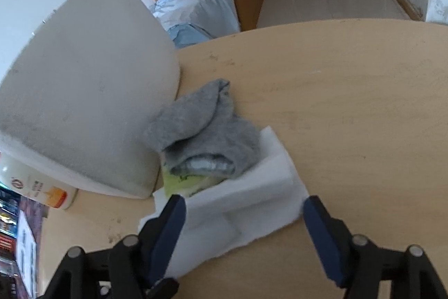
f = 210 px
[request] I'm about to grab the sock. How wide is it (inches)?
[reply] 2.8 inches
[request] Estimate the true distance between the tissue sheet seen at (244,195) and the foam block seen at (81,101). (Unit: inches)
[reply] 5.0 inches
